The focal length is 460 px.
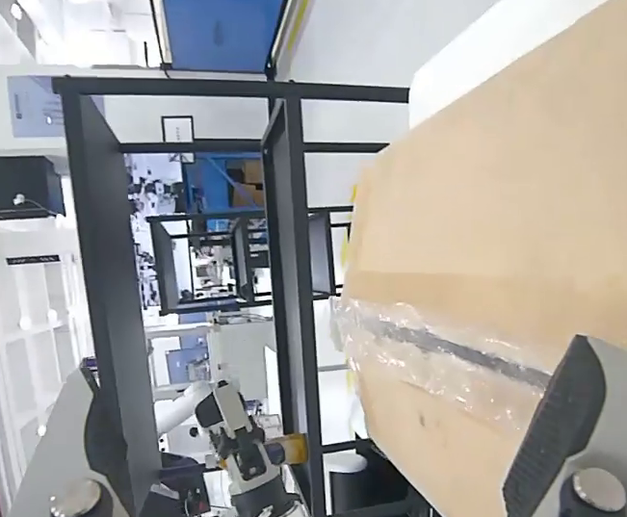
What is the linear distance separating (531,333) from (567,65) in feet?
0.319

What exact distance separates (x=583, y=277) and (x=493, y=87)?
0.353 feet

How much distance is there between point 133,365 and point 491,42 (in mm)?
772

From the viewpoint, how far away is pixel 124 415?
2.536ft

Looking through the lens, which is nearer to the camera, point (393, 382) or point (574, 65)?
point (574, 65)

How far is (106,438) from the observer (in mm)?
100

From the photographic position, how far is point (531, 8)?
0.427 m

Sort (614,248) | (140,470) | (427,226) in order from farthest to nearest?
1. (140,470)
2. (427,226)
3. (614,248)

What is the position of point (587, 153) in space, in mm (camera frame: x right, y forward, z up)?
(90, 150, 34)

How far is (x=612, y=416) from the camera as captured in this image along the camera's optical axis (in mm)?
75

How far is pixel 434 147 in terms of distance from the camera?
10.56 inches

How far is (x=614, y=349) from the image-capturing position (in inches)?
3.48

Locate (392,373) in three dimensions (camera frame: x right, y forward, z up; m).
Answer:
(0.053, 0.312, -0.081)

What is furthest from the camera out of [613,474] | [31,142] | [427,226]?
[31,142]

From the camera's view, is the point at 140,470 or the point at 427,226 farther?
the point at 140,470

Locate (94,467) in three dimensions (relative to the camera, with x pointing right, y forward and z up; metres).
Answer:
(-0.043, 0.089, -0.041)

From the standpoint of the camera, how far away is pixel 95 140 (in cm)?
81.4

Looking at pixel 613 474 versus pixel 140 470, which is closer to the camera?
pixel 613 474

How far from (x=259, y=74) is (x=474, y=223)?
4.449 metres

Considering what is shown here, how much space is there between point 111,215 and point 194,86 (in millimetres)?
266

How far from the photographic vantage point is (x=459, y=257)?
0.227 meters

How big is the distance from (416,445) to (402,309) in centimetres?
8.9

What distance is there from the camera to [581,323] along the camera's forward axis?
14.3 centimetres
